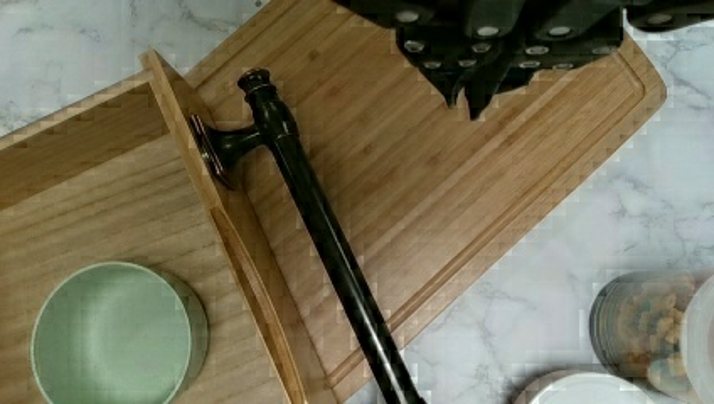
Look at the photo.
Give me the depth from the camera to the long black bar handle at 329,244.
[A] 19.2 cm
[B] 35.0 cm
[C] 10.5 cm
B
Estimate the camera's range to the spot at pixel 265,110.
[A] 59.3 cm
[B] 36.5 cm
B
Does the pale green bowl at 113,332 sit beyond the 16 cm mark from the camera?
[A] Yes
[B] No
A
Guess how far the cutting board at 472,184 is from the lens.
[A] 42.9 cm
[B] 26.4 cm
A
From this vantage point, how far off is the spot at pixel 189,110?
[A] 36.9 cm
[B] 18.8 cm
A
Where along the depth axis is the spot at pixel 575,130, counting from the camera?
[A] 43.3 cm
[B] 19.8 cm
A
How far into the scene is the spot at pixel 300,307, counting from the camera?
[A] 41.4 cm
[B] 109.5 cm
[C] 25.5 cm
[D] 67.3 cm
A
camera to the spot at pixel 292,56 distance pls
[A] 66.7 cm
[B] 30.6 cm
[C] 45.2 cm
C
